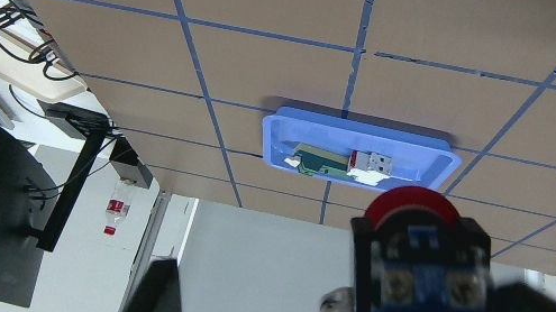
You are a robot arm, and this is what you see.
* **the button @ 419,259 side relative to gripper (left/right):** right
